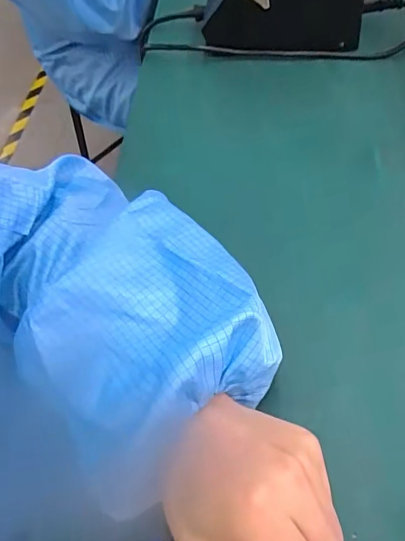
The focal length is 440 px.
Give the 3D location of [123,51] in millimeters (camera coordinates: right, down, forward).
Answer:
(-128, -400, 853)

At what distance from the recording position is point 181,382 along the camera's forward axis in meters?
0.215

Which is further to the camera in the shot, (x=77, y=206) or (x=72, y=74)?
(x=72, y=74)

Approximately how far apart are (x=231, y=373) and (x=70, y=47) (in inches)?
35.23

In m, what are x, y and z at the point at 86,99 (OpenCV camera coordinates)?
(-0.229, -0.364, 1.007)

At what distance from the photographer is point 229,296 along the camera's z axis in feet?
0.867

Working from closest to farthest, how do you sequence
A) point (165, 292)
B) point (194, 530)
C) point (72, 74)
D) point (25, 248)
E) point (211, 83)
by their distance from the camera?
point (194, 530) < point (165, 292) < point (25, 248) < point (211, 83) < point (72, 74)

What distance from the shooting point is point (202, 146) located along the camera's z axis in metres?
0.689

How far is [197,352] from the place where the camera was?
22.2cm

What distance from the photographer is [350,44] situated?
50.2 centimetres

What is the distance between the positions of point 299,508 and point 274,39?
1.655 feet

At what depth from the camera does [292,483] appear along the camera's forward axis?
0.625 feet

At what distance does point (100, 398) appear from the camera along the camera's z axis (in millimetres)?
255

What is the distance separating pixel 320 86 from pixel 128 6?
381mm

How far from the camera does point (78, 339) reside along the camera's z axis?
28.0 centimetres

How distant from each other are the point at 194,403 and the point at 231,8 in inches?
17.60

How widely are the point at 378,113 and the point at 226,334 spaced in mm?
487

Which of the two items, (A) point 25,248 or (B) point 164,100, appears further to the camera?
(B) point 164,100

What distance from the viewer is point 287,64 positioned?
1.743 ft

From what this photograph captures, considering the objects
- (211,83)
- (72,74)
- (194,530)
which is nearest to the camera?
(194,530)

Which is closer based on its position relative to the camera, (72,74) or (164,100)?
(164,100)

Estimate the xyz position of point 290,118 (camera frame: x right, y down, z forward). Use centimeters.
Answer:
(13.5, -21.2, 61.3)

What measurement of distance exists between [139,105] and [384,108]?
345mm
